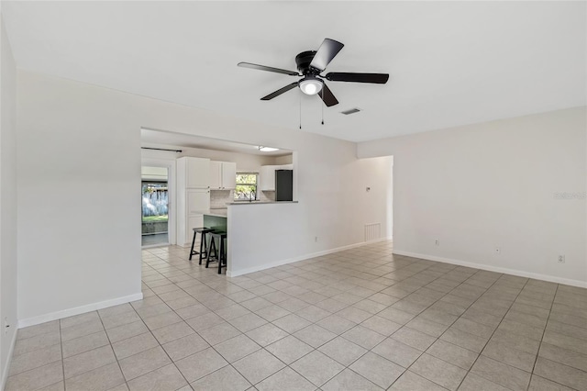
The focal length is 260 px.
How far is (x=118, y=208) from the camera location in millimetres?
3230

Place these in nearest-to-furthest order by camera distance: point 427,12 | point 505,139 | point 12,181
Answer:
1. point 427,12
2. point 12,181
3. point 505,139

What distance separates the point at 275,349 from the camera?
90.4 inches

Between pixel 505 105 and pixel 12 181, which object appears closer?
pixel 12 181

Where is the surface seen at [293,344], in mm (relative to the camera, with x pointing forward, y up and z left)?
(2365, -1358, -4)

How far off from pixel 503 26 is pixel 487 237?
3859mm

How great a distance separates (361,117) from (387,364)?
3548 millimetres

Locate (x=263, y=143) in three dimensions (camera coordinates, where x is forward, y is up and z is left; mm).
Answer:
(4719, 942, 542)

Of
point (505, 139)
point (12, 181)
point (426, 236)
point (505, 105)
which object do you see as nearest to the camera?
point (12, 181)

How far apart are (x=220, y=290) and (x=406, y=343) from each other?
2.46m

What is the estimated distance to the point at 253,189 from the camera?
8.27 metres

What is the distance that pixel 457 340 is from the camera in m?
2.44

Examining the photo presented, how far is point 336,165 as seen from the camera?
6.08m

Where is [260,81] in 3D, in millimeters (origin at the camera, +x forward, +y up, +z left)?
(2945, 1296, 369)

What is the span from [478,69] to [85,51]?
12.5 feet

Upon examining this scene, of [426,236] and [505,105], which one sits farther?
[426,236]

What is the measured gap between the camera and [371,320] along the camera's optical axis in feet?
9.20

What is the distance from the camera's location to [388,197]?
7.72m

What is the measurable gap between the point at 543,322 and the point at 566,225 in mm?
2127

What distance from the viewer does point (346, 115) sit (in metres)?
4.29

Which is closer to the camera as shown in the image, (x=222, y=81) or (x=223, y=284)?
(x=222, y=81)

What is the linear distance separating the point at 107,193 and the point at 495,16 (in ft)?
13.6

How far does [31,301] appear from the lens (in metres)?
2.71
